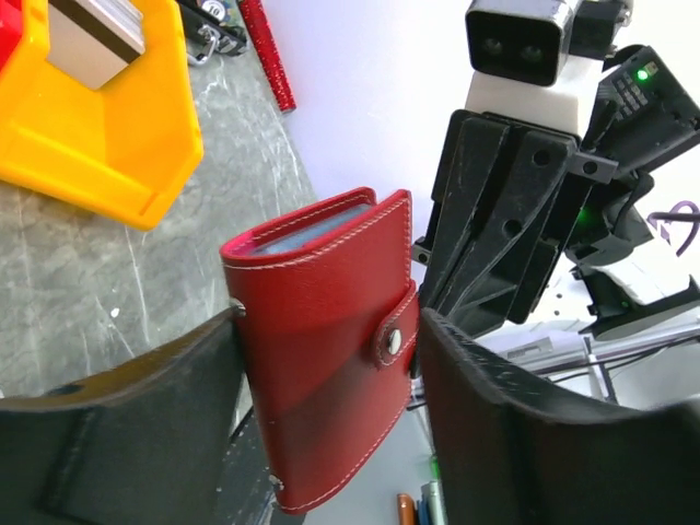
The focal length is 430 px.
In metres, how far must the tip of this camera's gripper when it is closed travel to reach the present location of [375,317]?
0.015

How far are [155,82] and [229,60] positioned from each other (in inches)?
12.60

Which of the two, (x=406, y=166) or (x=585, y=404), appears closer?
(x=585, y=404)

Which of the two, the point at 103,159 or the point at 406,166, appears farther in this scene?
the point at 406,166

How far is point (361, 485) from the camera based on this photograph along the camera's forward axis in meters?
0.546

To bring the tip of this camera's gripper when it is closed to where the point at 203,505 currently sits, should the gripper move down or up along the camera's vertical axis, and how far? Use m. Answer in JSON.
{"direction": "down", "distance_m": 0.043}

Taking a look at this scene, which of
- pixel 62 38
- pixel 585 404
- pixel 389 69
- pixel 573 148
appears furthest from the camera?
pixel 389 69

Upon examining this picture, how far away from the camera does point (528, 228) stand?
20.8cm

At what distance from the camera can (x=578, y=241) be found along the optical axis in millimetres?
299

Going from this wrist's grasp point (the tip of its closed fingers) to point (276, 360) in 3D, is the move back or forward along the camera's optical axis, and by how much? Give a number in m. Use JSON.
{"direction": "back", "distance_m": 0.019}

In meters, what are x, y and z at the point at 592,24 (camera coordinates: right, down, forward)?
(0.096, -0.095, 0.167)

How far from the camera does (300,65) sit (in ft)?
2.434

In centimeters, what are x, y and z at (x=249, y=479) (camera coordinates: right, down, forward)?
(-8.2, 17.7, 35.2)

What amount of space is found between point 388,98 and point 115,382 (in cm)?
72.5

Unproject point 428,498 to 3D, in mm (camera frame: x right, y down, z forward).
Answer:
(123, 360, 657)

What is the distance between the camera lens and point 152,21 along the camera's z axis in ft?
1.060

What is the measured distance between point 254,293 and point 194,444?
1.63 inches

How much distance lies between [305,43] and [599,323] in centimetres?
62.6

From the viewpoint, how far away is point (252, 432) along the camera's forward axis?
1.232ft

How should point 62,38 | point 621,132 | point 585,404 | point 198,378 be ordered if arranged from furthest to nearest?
point 62,38 → point 621,132 → point 198,378 → point 585,404

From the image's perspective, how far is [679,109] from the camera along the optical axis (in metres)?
0.224

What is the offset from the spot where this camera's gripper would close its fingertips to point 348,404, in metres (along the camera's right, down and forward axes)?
(0.006, 0.032, 0.003)

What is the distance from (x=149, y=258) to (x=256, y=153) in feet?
0.961

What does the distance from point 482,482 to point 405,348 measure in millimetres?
98

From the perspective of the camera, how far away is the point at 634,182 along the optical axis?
27.5 centimetres

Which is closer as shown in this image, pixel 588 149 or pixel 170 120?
pixel 588 149

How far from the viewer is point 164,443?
0.084 meters
